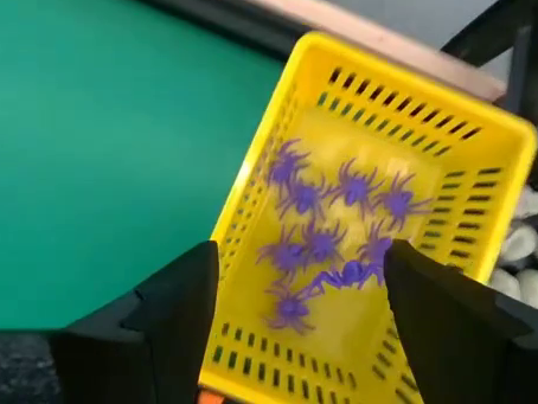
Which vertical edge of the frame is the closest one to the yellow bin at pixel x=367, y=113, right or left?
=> right
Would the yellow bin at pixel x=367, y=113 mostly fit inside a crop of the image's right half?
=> yes
